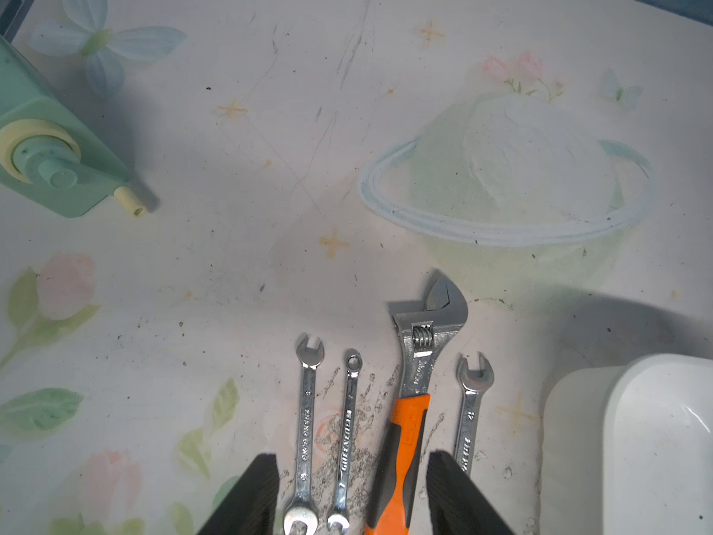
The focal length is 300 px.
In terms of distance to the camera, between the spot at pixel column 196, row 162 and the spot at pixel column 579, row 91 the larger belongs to the spot at pixel column 579, row 91.
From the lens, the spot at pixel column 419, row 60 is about 289 millimetres away.
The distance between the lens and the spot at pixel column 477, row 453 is 212 millimetres.
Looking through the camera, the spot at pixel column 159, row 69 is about 256 millimetres away.
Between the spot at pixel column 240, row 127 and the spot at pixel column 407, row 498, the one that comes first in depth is the spot at pixel column 407, row 498.
